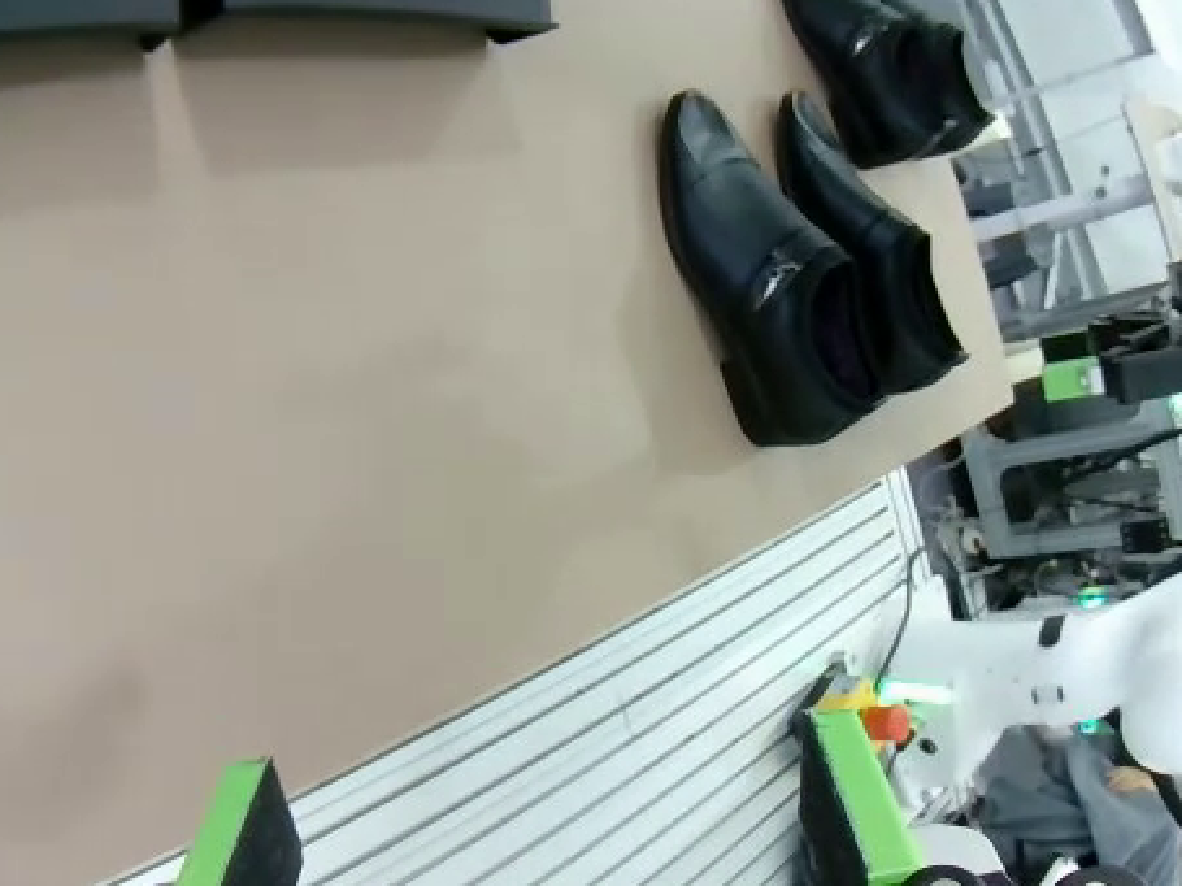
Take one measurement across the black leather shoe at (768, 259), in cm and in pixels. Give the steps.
Real size ≈ 10.4 cm
Opposite edges: (692, 291), (827, 236)
Apparent size = √((827 - 692)² + (291 - 236)²) = 146 px
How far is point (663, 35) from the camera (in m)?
0.69
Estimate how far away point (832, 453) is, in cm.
74.6
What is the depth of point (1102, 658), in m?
0.79
